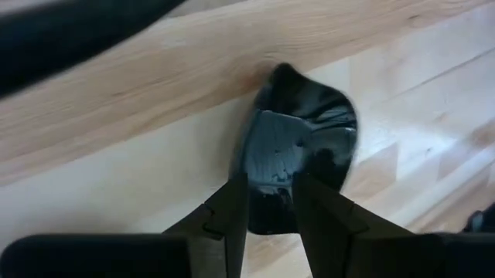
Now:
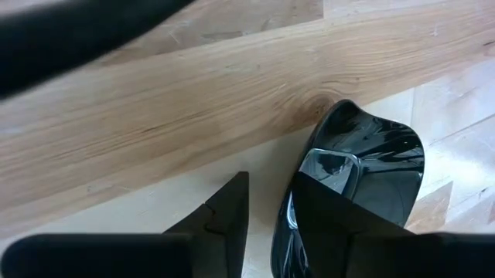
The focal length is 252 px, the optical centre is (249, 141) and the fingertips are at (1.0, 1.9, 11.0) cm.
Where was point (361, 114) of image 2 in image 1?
[301, 79]
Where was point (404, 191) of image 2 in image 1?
[337, 145]
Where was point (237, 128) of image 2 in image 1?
[192, 92]
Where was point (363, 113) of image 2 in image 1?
[302, 78]
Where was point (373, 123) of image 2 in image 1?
[310, 85]
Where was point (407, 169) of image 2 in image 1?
[335, 126]
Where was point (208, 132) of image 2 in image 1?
[168, 96]
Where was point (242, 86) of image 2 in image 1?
[192, 57]
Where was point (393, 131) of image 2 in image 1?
[328, 92]
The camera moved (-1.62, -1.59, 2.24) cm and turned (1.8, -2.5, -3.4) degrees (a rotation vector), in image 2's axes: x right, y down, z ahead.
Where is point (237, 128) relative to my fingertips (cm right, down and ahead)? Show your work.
Match in image 1: (192, 92)
Lens distortion: small
With the camera's turn undone = (192, 92) rotated by (-1.8, 2.5, 3.4) degrees = (206, 98)
Parallax in x = 206 − 237 = -31 px
Pixels from centre = 206 − 249 = -43 px
Depth = (focal length × move right − pixels from centre × move ahead) / parallax = (252 × (-1.62) − (-43) × 2.24) / (-31) = (-408.24 − (-96.32)) / (-31) = -311.92 / (-31) = 10.1 cm
Right of the camera = (x − centre x) × depth / focal length = (237 − 249) × 10.1 / 252 = -0.5 cm
Down from the camera = (y − centre y) × depth / focal length = (128 − 141) × 10.1 / 252 = -0.5 cm
Offset = (right, down, depth) − fingertips = (-0.5, -0.5, 10.1) − (1.0, 1.9, 11.0) = (-1.5, -2.4, -0.9) cm
Between the fingers? no
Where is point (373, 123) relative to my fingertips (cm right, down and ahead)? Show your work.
Match in image 1: (310, 85)
Lens distortion: small
With the camera's turn undone = (310, 85) rotated by (-1.8, 2.5, 3.4) degrees = (324, 97)
Parallax in x = 324 − 373 = -49 px
Pixels from centre = 324 − 249 = 75 px
Depth = (focal length × move right − pixels from centre × move ahead) / parallax = (252 × (-1.62) − 75 × 2.24) / (-49) = (-408.24 − 168) / (-49) = -576.24 / (-49) = 11.8 cm
Right of the camera = (x − centre x) × depth / focal length = (373 − 249) × 11.8 / 252 = 5.8 cm
Down from the camera = (y − centre y) × depth / focal length = (123 − 141) × 11.8 / 252 = -0.8 cm
Offset = (right, down, depth) − fingertips = (5.8, -0.8, 11.8) − (1.0, 1.9, 11.0) = (4.8, -2.7, 0.8) cm
Between the fingers? no
